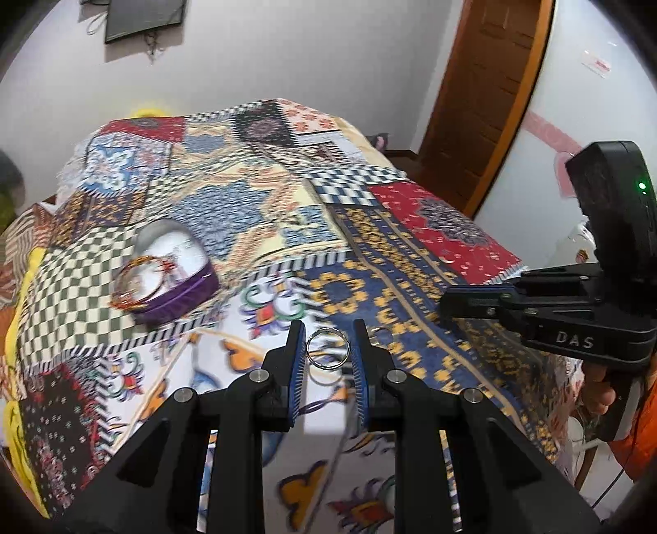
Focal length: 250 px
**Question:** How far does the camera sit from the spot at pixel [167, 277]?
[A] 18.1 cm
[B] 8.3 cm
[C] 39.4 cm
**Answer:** A

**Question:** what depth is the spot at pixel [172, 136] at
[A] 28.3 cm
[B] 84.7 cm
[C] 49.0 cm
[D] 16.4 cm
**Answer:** C

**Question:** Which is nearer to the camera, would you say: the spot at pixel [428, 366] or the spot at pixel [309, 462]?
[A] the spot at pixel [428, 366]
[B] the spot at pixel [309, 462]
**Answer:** B

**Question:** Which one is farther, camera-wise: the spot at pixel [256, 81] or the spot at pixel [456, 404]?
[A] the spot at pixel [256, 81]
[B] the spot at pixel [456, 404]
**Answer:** A

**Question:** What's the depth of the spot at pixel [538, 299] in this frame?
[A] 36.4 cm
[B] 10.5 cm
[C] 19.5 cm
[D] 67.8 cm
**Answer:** B

